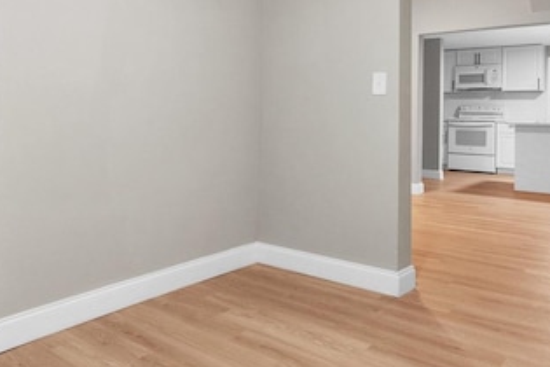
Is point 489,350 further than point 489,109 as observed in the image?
No

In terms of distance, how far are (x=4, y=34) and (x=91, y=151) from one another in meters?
0.75

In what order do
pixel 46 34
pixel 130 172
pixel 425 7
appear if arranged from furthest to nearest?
pixel 425 7 > pixel 130 172 > pixel 46 34

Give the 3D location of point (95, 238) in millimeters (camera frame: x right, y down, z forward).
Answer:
(-970, 286, 2931)

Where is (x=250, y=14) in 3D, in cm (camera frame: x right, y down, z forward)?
(-18, -121, 381)

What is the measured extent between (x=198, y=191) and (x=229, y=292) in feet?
2.17

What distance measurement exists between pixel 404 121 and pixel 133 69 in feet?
5.53

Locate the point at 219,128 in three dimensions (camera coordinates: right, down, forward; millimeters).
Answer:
(-385, -381, 3665)

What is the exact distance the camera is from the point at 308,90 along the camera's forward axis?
3722 millimetres

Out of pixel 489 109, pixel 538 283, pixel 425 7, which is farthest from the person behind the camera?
pixel 489 109

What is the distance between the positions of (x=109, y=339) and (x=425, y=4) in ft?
17.7

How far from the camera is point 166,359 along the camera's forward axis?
2.51 m

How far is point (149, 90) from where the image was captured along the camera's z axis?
315cm

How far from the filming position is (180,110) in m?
3.37

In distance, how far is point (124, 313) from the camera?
303cm

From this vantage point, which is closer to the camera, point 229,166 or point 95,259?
point 95,259

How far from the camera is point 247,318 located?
2998 millimetres

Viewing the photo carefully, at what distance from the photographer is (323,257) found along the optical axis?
3750 millimetres

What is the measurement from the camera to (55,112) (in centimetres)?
265

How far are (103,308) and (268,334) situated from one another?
0.90 m

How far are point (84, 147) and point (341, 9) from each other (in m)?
1.85

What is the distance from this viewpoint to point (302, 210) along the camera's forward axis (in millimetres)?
3838
